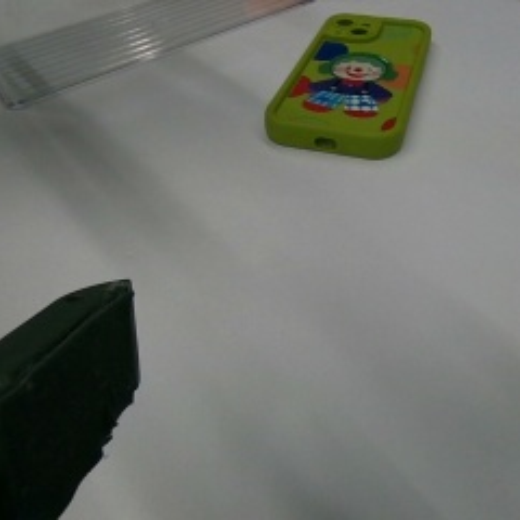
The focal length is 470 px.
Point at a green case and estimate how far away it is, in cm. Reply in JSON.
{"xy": [339, 109], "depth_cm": 25.9}
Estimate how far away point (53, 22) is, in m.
0.330
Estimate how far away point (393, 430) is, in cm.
15.2
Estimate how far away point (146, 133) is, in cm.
27.0
